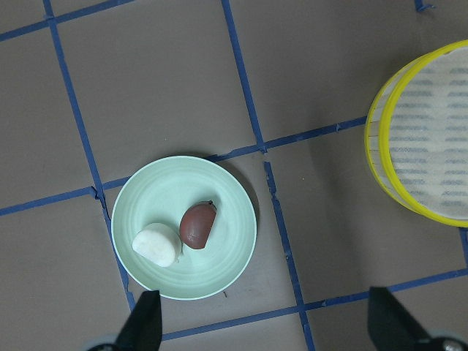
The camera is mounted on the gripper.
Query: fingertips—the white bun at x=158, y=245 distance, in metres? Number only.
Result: 0.320
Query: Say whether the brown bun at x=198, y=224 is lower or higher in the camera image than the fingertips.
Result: Higher
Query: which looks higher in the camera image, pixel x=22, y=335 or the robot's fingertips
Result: The robot's fingertips
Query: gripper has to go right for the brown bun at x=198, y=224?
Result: No
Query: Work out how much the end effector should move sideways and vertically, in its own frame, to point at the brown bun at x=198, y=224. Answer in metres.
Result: left: 0.064, down: 0.038
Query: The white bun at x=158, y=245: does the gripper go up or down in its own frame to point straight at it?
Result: down
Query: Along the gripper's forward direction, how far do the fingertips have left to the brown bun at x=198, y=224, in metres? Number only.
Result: 0.284
